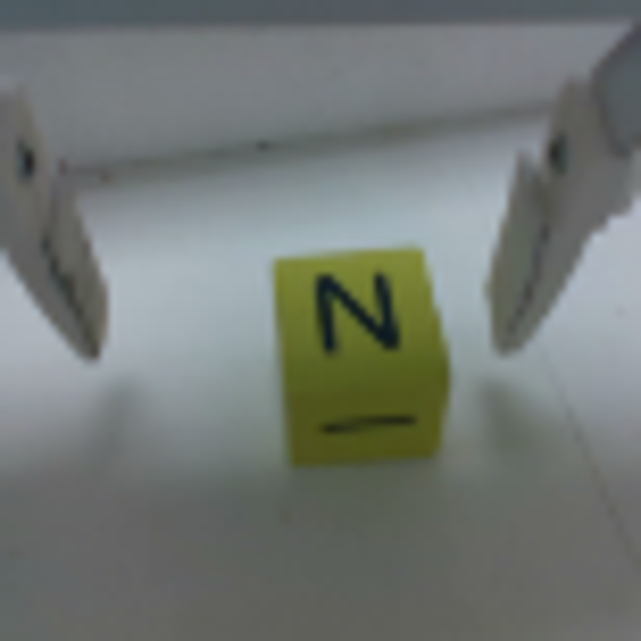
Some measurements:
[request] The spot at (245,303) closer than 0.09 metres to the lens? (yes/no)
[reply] no
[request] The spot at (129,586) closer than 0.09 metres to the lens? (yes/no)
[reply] no
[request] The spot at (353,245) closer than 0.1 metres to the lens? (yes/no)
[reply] no
